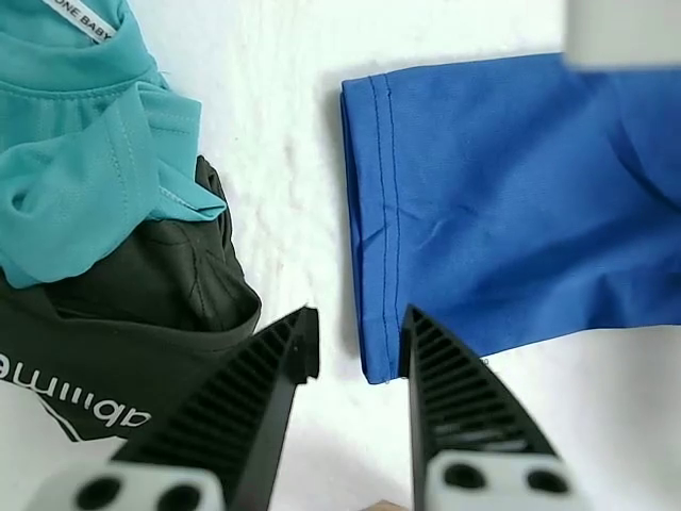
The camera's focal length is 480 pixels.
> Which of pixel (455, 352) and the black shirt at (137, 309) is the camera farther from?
the black shirt at (137, 309)
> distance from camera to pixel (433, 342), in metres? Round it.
0.11 m
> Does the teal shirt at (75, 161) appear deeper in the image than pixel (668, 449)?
no
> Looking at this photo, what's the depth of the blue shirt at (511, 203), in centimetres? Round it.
24 cm
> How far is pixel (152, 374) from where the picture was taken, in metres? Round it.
0.23 m
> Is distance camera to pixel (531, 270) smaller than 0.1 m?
no
